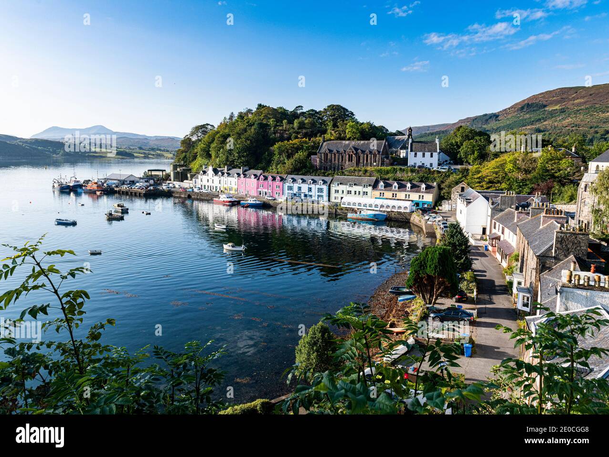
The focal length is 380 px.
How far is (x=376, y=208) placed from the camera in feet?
230

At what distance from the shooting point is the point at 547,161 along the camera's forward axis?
58129 millimetres

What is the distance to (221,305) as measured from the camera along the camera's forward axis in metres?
28.0

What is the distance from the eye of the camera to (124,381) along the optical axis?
12.7 feet

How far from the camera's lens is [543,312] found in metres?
17.5

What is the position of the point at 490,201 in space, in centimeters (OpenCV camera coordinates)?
(2170, -315, 4454)

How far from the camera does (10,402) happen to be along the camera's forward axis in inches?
221

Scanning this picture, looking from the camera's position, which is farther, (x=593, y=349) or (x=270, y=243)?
(x=270, y=243)

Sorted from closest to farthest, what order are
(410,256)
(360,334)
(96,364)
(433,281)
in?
(360,334) < (96,364) < (433,281) < (410,256)

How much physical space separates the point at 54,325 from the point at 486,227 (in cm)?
4291

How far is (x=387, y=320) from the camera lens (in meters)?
24.1

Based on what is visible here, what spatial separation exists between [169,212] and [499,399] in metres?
75.4

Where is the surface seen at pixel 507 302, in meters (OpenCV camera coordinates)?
(13.05, 4.78, 24.53)

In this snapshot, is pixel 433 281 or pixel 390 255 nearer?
pixel 433 281

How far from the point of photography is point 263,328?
24.2 metres

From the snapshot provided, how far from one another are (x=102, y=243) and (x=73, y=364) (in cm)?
4744

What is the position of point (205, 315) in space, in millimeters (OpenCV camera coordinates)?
(-6870, 5992, 26209)

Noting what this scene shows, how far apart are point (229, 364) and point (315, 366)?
18.6ft

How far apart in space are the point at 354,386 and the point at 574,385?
2.34 m

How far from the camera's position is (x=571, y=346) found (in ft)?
13.3

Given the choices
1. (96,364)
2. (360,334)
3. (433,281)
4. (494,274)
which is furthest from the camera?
(494,274)

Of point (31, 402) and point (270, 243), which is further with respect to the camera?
point (270, 243)

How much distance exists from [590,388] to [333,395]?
2879mm
